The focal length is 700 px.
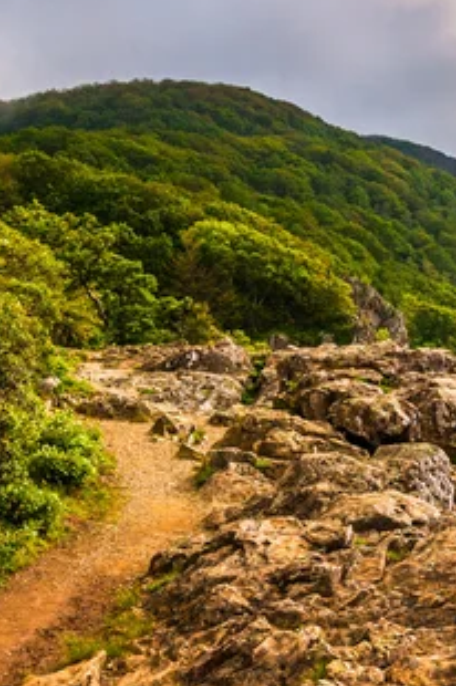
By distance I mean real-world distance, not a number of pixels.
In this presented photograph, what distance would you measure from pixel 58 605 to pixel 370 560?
636cm

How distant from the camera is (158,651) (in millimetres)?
11426

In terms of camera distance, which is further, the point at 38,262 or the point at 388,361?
the point at 388,361

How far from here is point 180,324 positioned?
2502 inches

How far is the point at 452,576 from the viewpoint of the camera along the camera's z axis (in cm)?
1117

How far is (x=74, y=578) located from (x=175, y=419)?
1617cm

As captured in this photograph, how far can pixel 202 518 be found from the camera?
66.8 feet

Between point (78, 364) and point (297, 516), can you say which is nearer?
point (297, 516)

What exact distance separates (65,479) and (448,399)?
58.1 feet

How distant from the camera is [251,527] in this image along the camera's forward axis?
1524 cm

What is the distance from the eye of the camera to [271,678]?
9.29m

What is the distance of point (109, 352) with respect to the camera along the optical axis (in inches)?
1869

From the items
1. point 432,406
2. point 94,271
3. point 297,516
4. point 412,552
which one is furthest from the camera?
point 94,271

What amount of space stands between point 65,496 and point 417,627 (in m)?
12.2

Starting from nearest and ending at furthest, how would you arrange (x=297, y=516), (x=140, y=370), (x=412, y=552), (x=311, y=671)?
1. (x=311, y=671)
2. (x=412, y=552)
3. (x=297, y=516)
4. (x=140, y=370)

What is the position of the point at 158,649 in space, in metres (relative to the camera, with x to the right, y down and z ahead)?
(-1.16, 5.06, 11.51)

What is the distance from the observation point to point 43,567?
15.7 metres

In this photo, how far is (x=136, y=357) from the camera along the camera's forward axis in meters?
45.0

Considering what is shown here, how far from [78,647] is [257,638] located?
367 cm

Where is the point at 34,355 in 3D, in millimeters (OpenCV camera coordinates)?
(-4850, 306, 17250)

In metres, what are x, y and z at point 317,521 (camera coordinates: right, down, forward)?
(1.89, 3.82, 15.16)

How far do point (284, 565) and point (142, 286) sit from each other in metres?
52.5

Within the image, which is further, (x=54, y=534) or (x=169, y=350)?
(x=169, y=350)
